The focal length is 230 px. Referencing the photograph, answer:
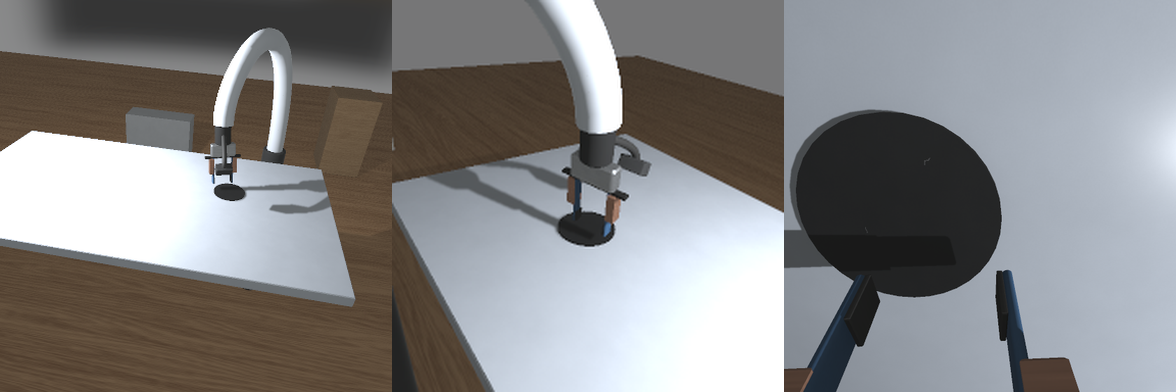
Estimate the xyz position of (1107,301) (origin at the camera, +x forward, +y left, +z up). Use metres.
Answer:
(0.136, -0.075, -0.063)

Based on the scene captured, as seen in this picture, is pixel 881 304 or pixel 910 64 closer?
pixel 910 64

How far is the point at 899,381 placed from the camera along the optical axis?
0.564 feet

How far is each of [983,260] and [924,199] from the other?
4.4 cm

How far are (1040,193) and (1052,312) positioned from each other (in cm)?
7.9

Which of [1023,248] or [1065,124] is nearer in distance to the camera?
[1065,124]

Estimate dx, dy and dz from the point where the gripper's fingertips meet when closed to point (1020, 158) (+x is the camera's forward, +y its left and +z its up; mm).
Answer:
(5, -37, 56)

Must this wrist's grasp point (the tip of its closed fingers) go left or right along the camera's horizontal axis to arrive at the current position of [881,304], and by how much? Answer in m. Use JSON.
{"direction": "left", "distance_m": 0.042}

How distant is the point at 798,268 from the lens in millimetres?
134

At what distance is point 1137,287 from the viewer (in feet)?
0.430

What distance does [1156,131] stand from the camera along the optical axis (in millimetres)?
99

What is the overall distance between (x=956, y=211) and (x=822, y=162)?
0.064 m

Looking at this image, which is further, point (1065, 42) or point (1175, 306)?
point (1175, 306)

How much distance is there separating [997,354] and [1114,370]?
3.21 inches

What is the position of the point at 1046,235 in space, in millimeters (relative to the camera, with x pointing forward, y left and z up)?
(120, -34, -21)

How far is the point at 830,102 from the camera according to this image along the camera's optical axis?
0.099 meters

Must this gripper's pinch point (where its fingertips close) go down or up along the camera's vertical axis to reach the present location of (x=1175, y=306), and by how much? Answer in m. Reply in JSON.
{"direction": "down", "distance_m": 0.026}

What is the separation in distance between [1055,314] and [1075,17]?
0.150 meters

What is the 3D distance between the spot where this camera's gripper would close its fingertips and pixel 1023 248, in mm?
50

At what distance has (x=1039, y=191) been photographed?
0.364ft

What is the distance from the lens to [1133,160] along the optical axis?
0.341ft

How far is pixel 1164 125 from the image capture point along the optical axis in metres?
0.098

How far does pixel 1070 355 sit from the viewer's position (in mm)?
155

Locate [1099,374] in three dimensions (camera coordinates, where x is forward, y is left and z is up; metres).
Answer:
(0.162, -0.084, -0.125)

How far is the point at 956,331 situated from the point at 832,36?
6.56 inches
